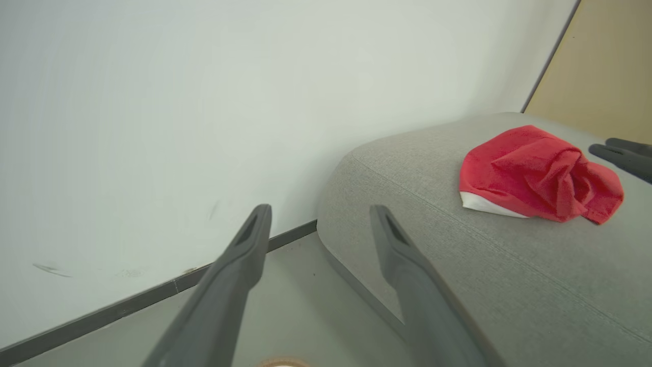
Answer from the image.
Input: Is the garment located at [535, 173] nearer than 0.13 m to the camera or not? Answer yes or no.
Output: no
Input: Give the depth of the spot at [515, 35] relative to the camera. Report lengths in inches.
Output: 35.9 in
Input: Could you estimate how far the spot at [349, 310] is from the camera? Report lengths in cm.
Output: 55.7 cm
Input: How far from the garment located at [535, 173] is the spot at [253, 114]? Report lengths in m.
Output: 0.426 m
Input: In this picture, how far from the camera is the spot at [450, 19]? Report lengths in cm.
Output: 62.8 cm
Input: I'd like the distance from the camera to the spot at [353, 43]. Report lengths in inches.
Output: 19.6 in
